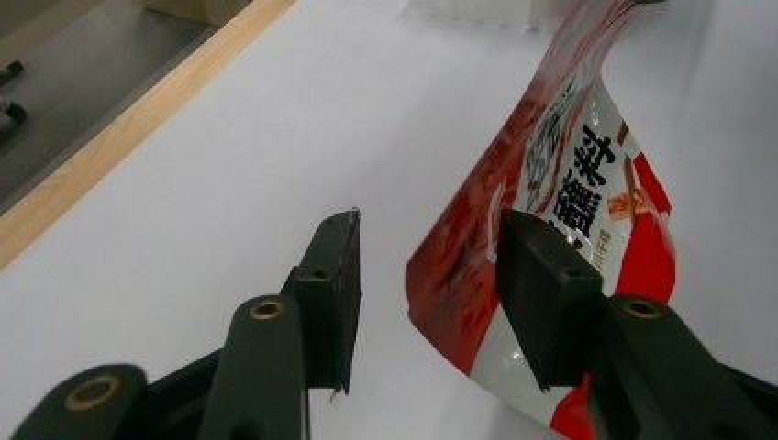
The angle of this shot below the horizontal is 57 deg.
